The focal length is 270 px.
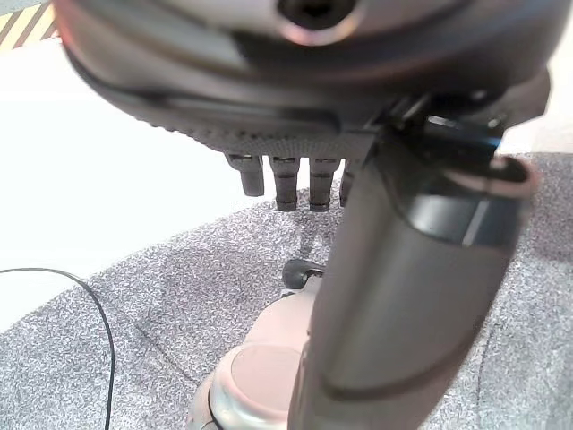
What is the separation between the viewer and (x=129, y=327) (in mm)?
510

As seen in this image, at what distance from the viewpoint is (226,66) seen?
0.234 feet

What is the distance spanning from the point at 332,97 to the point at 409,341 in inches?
2.45

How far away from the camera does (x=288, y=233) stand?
522mm

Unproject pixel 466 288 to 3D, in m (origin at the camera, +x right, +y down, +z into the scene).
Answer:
(0.040, 0.016, 0.065)

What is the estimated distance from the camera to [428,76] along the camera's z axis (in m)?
0.06

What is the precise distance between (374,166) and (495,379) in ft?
2.08

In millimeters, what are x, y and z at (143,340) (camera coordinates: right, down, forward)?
(-294, 220, 510)

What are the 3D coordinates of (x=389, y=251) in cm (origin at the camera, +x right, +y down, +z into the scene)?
(2.0, 0.6, 6.0)

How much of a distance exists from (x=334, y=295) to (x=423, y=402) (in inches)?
1.94

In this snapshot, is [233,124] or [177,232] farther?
[177,232]

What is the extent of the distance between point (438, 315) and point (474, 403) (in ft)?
2.02

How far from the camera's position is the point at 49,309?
50.6cm

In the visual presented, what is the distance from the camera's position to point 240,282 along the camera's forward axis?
518 millimetres

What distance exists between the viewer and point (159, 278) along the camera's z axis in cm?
51.5

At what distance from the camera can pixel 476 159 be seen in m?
0.06

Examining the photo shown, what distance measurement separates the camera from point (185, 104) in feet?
0.24

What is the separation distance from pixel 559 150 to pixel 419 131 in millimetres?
643

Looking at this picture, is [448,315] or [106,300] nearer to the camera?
[448,315]

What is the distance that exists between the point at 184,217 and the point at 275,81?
504 millimetres

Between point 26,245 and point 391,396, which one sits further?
point 26,245
